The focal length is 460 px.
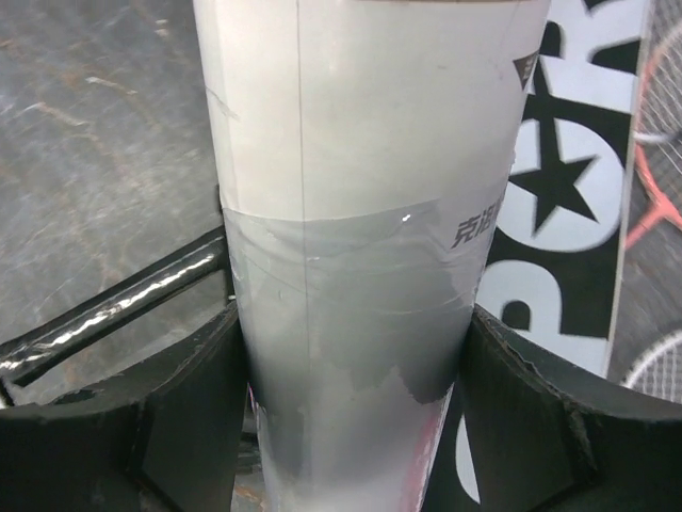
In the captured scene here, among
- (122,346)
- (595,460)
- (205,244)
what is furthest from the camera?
(122,346)

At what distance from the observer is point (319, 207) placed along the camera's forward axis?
0.082 m

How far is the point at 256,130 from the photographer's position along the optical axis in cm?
7.9

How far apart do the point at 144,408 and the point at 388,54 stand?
0.212 feet

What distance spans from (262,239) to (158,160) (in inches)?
11.10

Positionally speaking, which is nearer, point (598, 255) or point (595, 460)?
point (595, 460)

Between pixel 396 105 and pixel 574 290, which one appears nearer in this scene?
pixel 396 105

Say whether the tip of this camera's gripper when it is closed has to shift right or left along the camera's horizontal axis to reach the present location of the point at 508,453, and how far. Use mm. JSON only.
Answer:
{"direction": "right", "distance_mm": 29}

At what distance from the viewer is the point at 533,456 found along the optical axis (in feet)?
0.259

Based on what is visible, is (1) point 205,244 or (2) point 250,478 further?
(2) point 250,478

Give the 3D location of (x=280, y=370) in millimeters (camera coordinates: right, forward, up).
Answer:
(-14, 110, -27)

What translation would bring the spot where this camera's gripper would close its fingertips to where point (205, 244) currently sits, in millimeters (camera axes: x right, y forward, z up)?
(-91, 147, 24)

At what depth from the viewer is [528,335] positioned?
310 millimetres

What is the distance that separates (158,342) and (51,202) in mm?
125

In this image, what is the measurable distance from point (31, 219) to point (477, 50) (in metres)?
0.355

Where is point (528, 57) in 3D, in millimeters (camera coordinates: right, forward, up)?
(33, 79, 35)

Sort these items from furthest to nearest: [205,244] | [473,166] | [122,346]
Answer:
[122,346], [205,244], [473,166]

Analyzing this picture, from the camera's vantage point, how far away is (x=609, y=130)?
0.318 metres

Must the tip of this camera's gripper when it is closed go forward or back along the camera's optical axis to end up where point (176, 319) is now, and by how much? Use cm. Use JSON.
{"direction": "forward", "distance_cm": 18.8}

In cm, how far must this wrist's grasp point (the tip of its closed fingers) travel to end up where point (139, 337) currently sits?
24.2

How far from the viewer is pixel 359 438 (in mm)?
117

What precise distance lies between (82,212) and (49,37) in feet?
0.416

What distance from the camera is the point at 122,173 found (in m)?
0.337

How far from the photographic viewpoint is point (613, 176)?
0.319 meters

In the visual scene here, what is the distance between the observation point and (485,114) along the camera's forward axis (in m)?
0.078

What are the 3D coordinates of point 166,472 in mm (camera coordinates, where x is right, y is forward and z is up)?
(-29, 79, -37)
